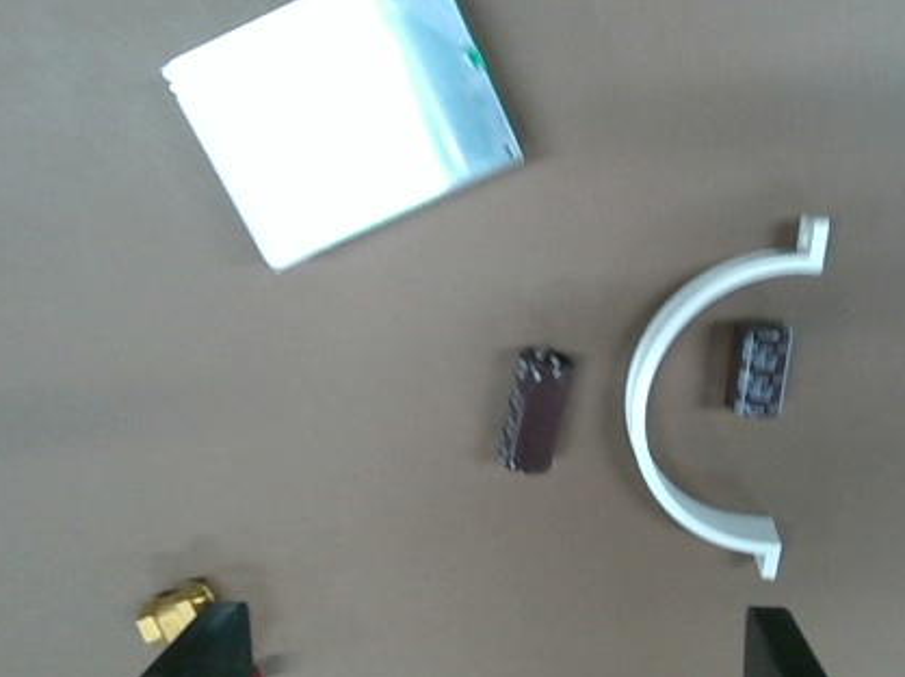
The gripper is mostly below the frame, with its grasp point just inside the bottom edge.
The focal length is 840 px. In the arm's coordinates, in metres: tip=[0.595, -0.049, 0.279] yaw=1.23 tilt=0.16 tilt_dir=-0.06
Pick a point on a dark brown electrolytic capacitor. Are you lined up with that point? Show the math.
Dark brown electrolytic capacitor: at (540, 370)
Where the gripper would land: (505, 322)
Error right in the picture ≈ 0.017 m
Error up in the picture ≈ -0.019 m
Picture right, in the arm's axes = (cos(yaw), sin(yaw)) = (cos(1.23), sin(1.23)) = (0.334, 0.942)
Picture up, in the arm's axes = (-sin(yaw), cos(yaw)) = (-0.942, 0.334)
Move = error right * picture right + error up * picture up = 0.017 * (0.334, 0.942) + (-0.019) * (-0.942, 0.334) = (0.024, 0.010) m
Target = tip + move = (0.595, -0.049) + (0.024, 0.010) = (0.619, -0.039) m
Length of the move = sqrt(0.024^2 + 0.010^2) = 0.026 m
Lined up (within 0.02 m)? 0.026 >= 0.02, so no
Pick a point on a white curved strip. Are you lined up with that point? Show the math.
White curved strip: at (748, 533)
Where the gripper would land: (505, 322)
Error right in the picture ≈ 0.130 m
Error up in the picture ≈ -0.119 m
Picture right, in the arm's axes = (cos(yaw), sin(yaw)) = (cos(1.23), sin(1.23)) = (0.334, 0.942)
Picture up, in the arm's axes = (-sin(yaw), cos(yaw)) = (-0.942, 0.334)
Move = error right * picture right + error up * picture up = 0.130 * (0.334, 0.942) + (-0.119) * (-0.942, 0.334) = (0.156, 0.083) m
Target = tip + move = (0.595, -0.049) + (0.156, 0.083) = (0.751, 0.034) m
Length of the move = sqrt(0.156^2 + 0.083^2) = 0.177 m
Lined up (within 0.02 m)? 0.177 >= 0.02, so no
